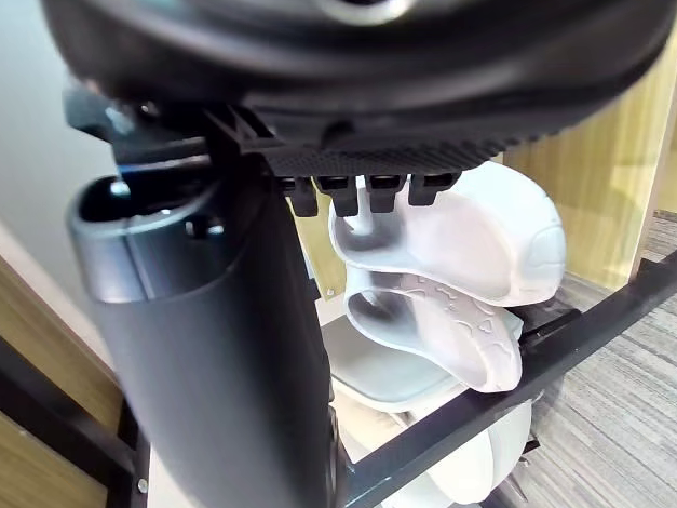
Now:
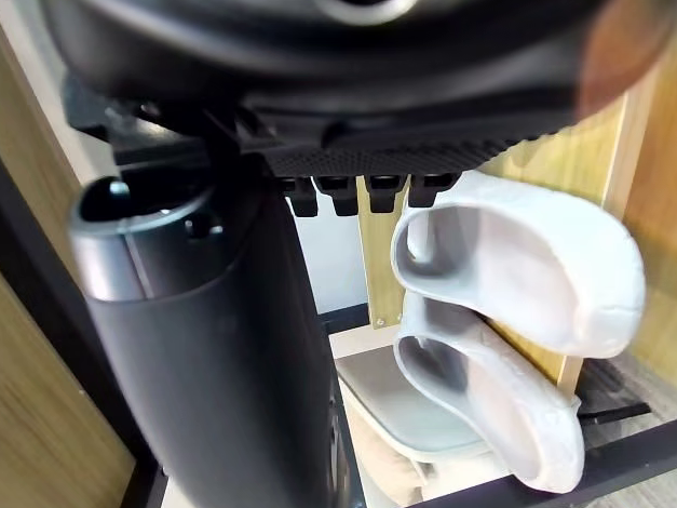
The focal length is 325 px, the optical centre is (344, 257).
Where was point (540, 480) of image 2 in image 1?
[489, 383]
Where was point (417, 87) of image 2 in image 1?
on the gripper
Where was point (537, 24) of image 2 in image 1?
on the gripper
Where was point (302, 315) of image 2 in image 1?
on the gripper
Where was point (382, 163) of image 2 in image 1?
on the gripper
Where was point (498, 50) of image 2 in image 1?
on the gripper
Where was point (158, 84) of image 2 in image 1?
on the gripper
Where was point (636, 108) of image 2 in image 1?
hidden
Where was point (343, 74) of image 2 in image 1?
on the gripper
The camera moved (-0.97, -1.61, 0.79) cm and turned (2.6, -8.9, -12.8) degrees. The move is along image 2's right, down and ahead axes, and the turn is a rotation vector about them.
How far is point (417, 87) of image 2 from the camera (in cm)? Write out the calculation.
Same point in image 1: it moves with the camera, so can't triangulate
Estimated depth: about 4.2 cm
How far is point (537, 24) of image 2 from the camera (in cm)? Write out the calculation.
Same point in image 1: it moves with the camera, so can't triangulate
Estimated depth: about 3.6 cm
